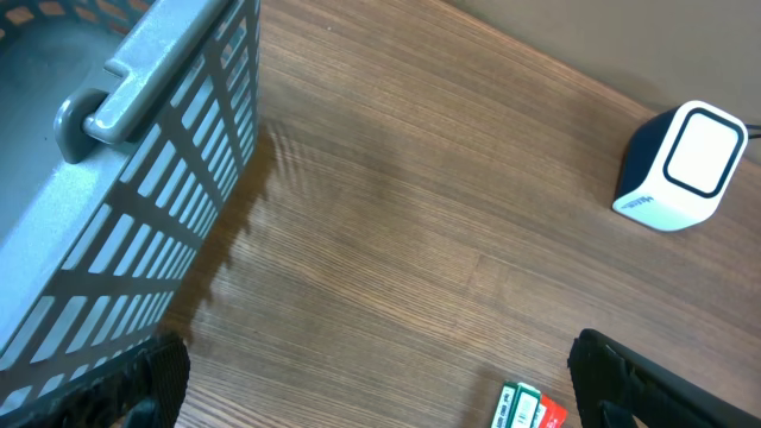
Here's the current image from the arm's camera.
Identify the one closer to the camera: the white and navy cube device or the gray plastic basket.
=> the gray plastic basket
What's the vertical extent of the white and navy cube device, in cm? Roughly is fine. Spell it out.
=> nine centimetres
